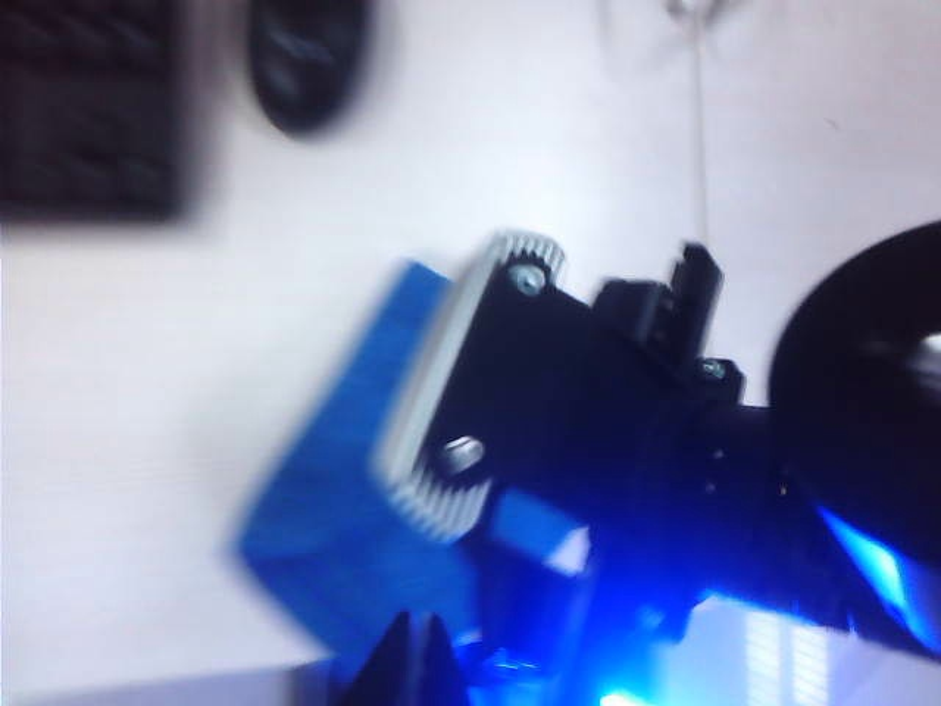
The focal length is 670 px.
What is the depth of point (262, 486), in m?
0.308
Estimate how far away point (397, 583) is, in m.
0.310
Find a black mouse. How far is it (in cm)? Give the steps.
Pixel: (305, 43)
Edge pixels: (250, 66), (359, 66)
Span in the image = 359 - 250 = 109 px
True span ≈ 5.3 cm
Distance = focal length * true span / span in the image = 670 * 5.3 / 109 = 32.6 cm
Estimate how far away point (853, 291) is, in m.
0.121
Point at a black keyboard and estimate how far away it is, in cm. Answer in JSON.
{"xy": [90, 66], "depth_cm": 28.0}
